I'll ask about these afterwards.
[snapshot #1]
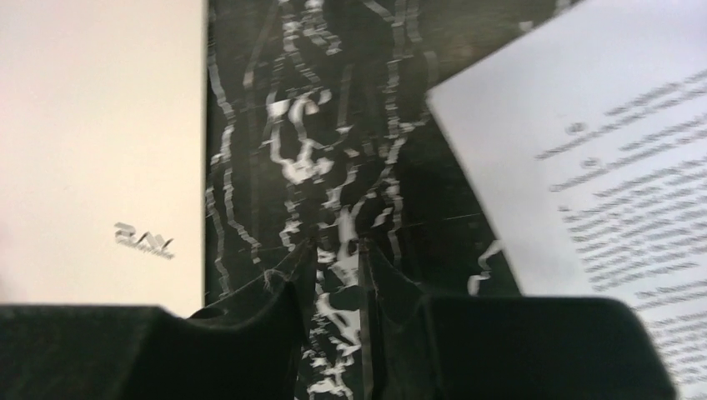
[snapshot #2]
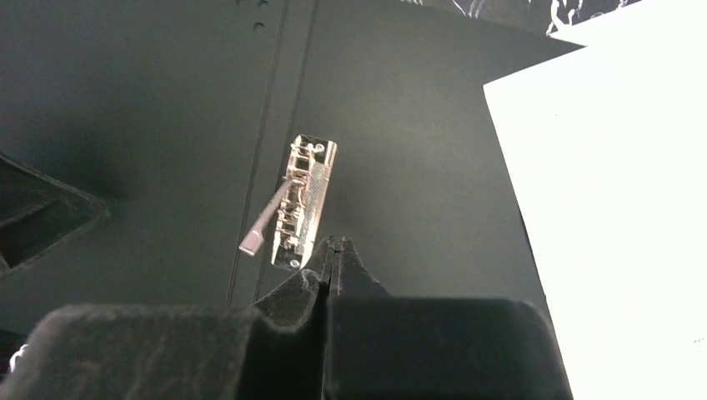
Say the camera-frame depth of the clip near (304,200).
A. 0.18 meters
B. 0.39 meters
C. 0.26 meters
C

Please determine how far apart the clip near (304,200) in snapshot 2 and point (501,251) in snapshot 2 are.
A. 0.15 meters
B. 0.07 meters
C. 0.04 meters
A

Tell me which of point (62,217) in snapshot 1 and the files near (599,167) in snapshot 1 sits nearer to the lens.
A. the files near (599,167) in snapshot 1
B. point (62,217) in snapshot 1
A

